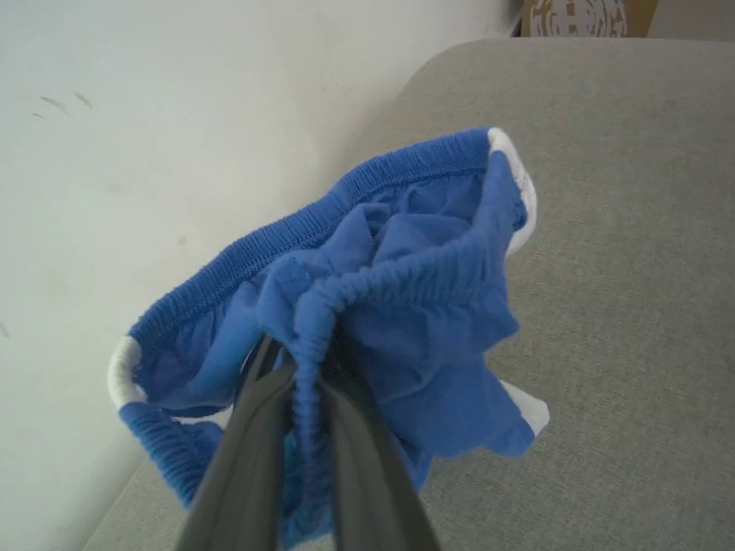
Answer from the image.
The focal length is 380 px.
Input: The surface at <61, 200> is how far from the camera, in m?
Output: The surface at <61, 200> sits about 0.257 meters away.
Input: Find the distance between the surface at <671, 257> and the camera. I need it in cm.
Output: The depth is 28.1 centimeters.
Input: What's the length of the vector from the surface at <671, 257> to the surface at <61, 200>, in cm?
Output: That's roughly 44.5 centimeters.
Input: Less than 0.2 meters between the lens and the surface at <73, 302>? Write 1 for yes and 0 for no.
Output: 0
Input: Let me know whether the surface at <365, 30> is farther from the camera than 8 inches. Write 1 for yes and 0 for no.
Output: 1
